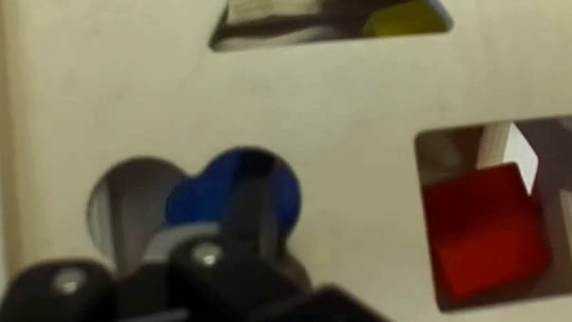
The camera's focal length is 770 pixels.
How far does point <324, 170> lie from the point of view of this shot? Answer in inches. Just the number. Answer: 5.9
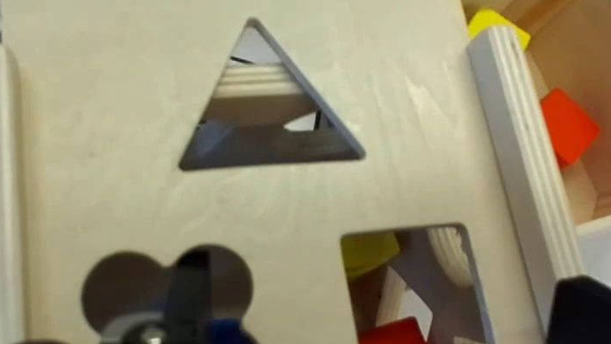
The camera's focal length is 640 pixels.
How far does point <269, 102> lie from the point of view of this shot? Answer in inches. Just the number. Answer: 6.6
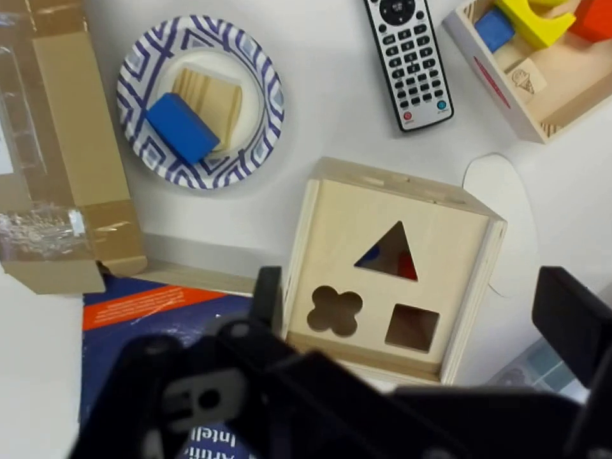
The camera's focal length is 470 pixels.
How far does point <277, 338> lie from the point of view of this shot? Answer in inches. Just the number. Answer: 4.4
